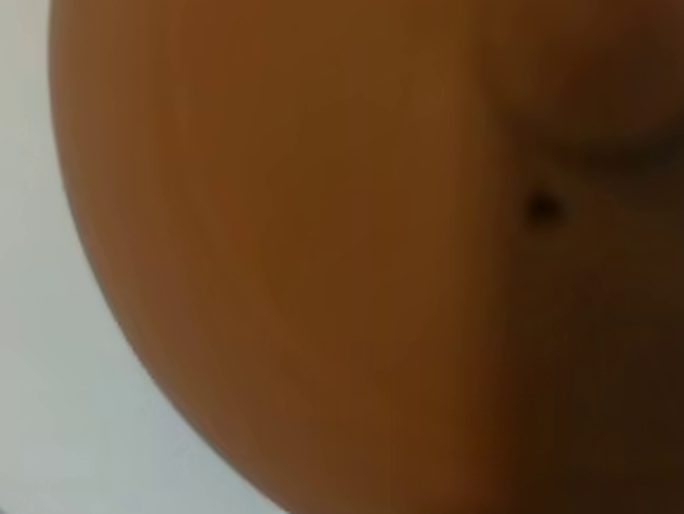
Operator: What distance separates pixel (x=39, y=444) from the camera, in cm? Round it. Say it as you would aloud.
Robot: thirty-eight centimetres
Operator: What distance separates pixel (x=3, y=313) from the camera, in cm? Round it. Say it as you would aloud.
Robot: thirty-five centimetres
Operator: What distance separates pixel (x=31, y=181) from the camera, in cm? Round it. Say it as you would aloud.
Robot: thirty-two centimetres
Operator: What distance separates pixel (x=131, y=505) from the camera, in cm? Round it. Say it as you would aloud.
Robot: thirty-six centimetres
